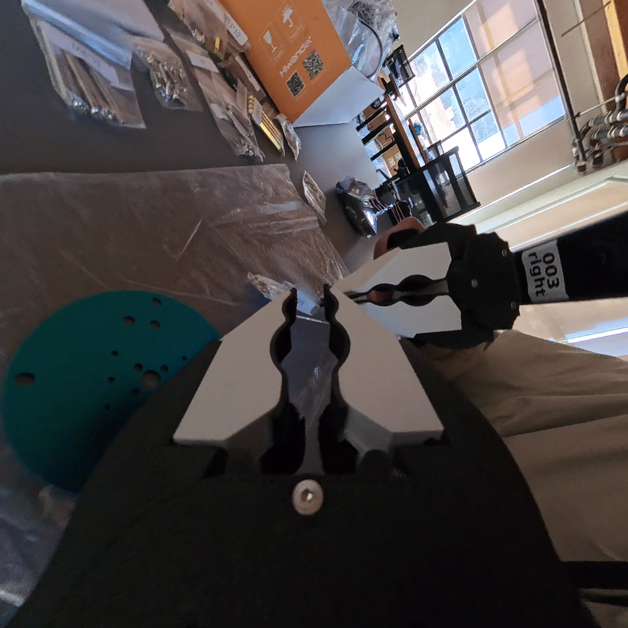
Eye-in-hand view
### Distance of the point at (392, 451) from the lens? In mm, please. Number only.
63

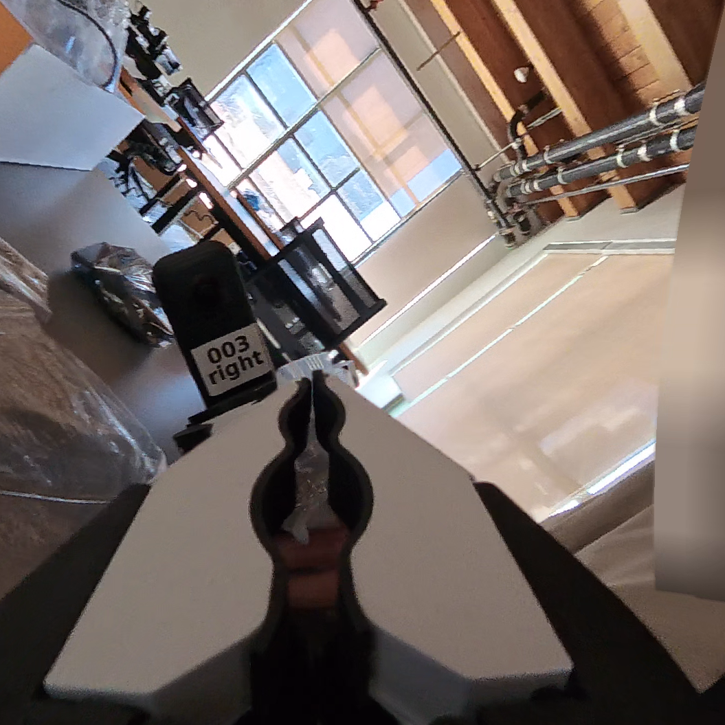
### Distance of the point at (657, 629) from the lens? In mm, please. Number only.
254

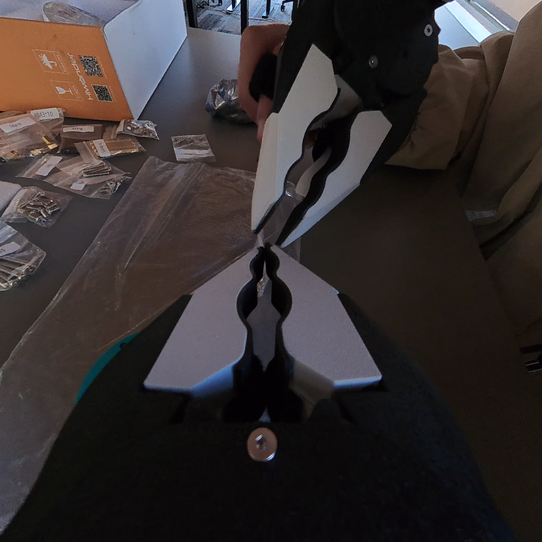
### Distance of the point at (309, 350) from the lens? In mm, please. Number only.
74

